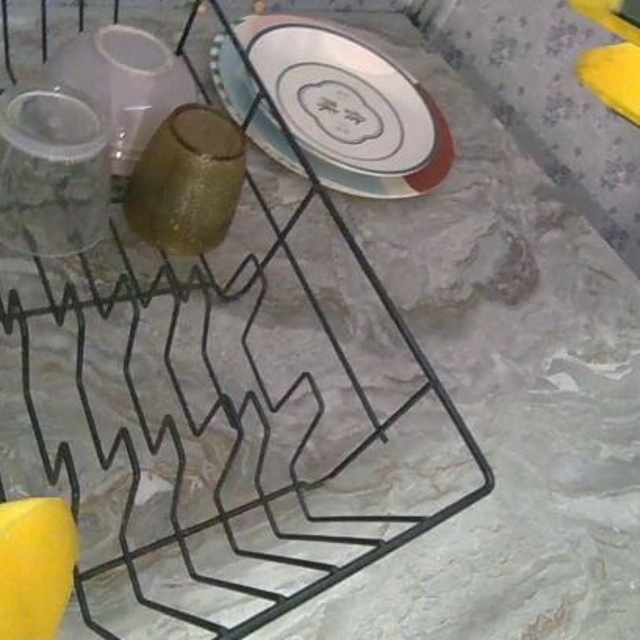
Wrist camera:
What lateral direction should the gripper take to retreat from the amber cup?
right
Would the gripper fingertips overshoot the amber cup given a forward move of 70 centimeters? Return a boolean.
true
